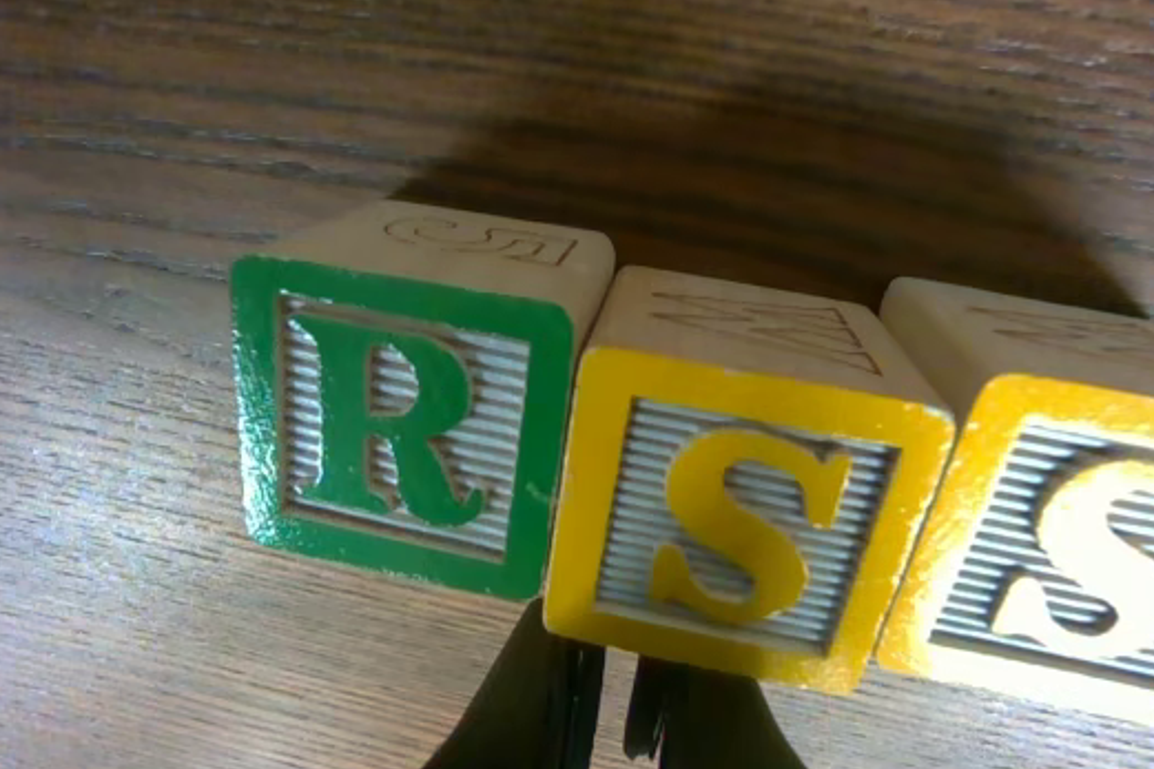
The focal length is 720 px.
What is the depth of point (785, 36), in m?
0.075
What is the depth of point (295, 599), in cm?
11.4
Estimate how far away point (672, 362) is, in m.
0.058
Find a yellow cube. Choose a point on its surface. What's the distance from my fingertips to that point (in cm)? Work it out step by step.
Where the fingertips would meet: pixel (574, 639), depth ≈ 9.5 cm
Yellow cube: pixel (763, 433), depth ≈ 5.9 cm
Forward = object depth - fingertip depth = 5.9 - 9.5 = -3.6 cm
Right of the fingertips ≈ 1.5 cm
Down from the fingertips ≈ -3.0 cm
Straight-line distance = sqrt(forward^2 + right^2 + down^2) = sqrt((-3.6)^2 + 1.5^2 + (-3.0)^2) = 4.9 cm
